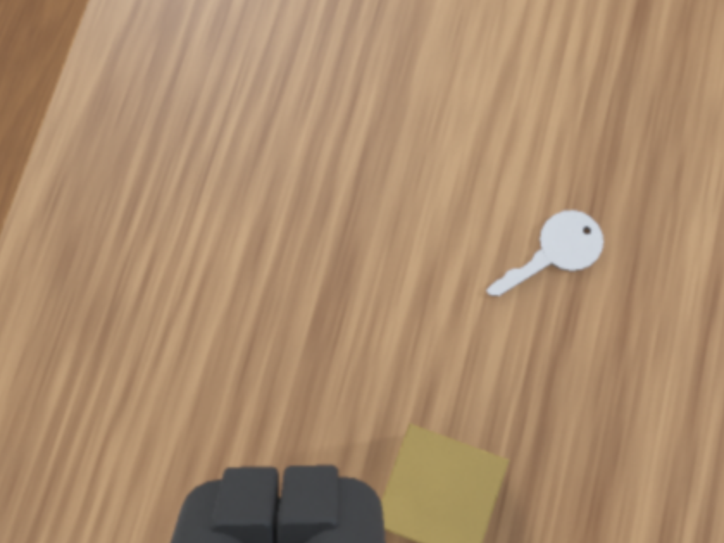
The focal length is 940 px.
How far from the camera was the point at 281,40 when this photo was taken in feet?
1.447

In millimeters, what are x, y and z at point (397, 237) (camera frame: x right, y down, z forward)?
(15, -15, 411)

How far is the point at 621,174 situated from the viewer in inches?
16.20

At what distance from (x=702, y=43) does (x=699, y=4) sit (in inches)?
0.80

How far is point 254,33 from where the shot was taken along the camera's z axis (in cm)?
44.3

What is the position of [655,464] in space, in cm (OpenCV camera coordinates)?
(11.9, 7.8, 37.8)

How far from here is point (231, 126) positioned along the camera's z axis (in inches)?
16.97

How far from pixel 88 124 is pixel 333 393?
0.557 ft

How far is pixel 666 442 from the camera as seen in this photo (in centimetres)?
38.0

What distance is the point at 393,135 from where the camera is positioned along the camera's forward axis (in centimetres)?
42.4

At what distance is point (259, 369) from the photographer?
400 millimetres

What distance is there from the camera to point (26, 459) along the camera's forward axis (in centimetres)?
39.7

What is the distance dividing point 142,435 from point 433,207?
15.8 centimetres

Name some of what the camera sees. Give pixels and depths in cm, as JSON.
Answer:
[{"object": "block", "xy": [442, 493], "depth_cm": 34.3}, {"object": "key", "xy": [557, 249], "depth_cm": 40.1}]
